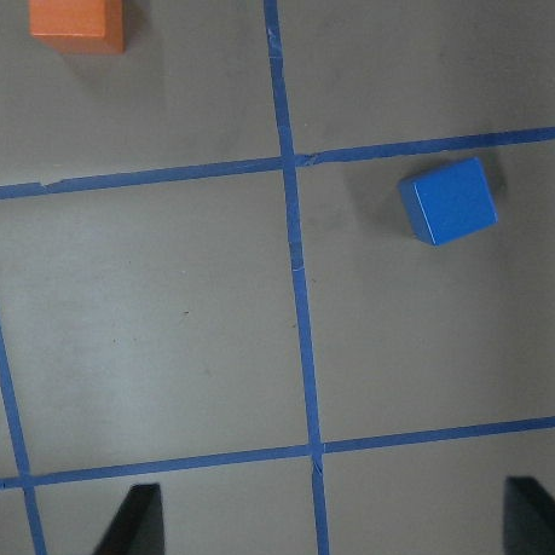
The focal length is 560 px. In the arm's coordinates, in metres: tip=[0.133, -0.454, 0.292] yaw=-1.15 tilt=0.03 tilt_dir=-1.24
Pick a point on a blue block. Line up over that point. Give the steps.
Blue block: at (447, 202)
Going straight down, the gripper lands at: (292, 319)
Offset right in the picture ≈ 0.108 m
Offset up in the picture ≈ 0.090 m
Picture right, in the arm's axes = (cos(yaw), sin(yaw)) = (cos(-1.15), sin(-1.15)) = (0.408, -0.913)
Picture up, in the arm's axes = (-sin(yaw), cos(yaw)) = (0.913, 0.408)
Move = offset right × picture right + offset up × picture up = 0.108 × (0.408, -0.913) + 0.090 × (0.913, 0.408) = (0.126, -0.062) m
Goal = tip + move = (0.133, -0.454) + (0.126, -0.062) = (0.259, -0.516) m
Distance to move = √(0.126² + (-0.062)²) = 0.140 m
Already lined up (within 0.02 m)? 0.140 ≥ 0.02, so no
